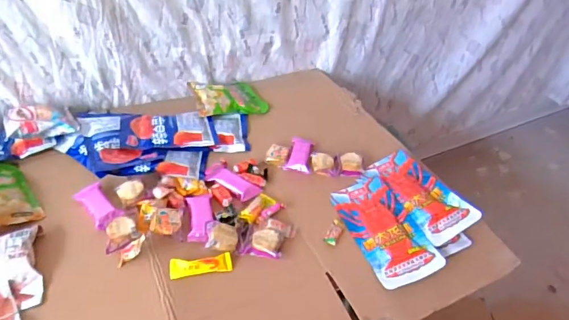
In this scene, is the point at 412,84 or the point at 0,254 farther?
the point at 412,84

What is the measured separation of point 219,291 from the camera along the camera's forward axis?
0.573 m

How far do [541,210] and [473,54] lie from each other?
55.0 centimetres

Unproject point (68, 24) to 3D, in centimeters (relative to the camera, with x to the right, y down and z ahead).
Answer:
(-37.8, -23.8, 73.4)

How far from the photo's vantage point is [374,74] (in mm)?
1151

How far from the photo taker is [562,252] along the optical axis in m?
1.256

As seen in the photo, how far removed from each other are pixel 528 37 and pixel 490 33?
20.3 centimetres

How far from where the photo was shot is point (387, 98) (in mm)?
1233

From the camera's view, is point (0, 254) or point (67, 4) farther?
point (67, 4)

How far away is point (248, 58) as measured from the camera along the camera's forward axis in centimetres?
94.7

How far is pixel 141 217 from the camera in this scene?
64.1 centimetres

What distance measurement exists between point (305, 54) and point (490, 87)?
777 mm

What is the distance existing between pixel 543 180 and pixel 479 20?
581 mm

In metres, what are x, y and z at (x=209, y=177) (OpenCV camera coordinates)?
(-0.130, 0.030, 0.728)

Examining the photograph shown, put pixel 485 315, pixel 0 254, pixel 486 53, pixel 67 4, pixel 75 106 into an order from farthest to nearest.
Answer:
pixel 486 53 > pixel 485 315 > pixel 75 106 > pixel 67 4 > pixel 0 254

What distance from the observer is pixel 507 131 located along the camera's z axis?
5.236ft

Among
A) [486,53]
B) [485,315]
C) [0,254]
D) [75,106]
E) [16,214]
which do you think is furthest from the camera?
[486,53]

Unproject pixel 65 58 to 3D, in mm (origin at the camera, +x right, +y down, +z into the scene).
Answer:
(-405, -188, 776)

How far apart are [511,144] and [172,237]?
140.6 cm

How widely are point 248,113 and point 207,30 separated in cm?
19.0

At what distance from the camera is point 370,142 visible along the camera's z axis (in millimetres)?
856

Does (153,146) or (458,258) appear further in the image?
(153,146)

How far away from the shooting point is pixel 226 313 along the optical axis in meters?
0.553
